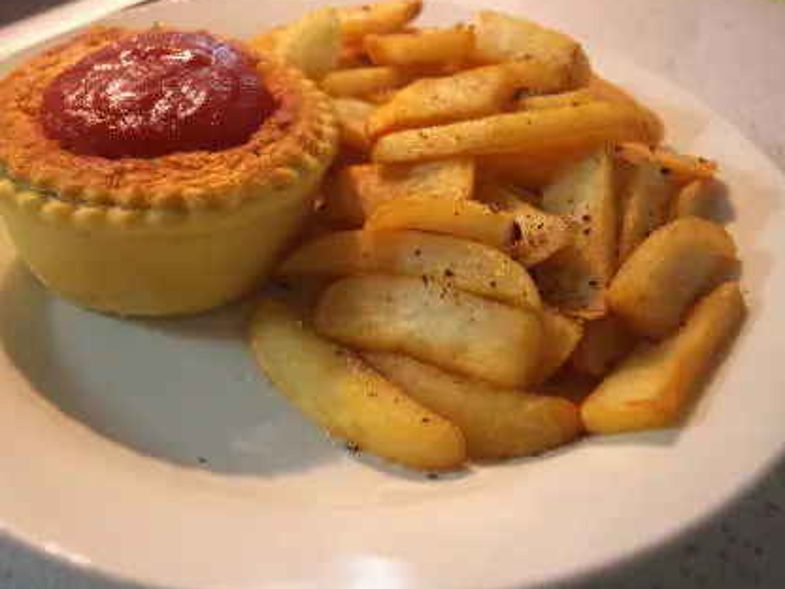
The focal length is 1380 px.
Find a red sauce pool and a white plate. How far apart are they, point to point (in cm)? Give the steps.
Red sauce pool: at (157, 97), depth: about 37.8 cm
White plate: at (233, 446), depth: about 35.4 cm
Gap in the image plane: about 9.5 cm
Depth gap = 37.8 - 35.4 = 2.4 cm
Total distance = sqrt(gap in the image plane^2 + depth gap^2) = sqrt(9.5^2 + 2.4^2) = 9.8 cm
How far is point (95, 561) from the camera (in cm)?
29.5
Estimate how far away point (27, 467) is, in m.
0.319
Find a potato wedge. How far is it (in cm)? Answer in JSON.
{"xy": [517, 134], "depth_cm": 37.5}
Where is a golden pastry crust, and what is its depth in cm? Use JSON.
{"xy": [157, 174], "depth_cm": 36.9}
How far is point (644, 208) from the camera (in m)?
0.378
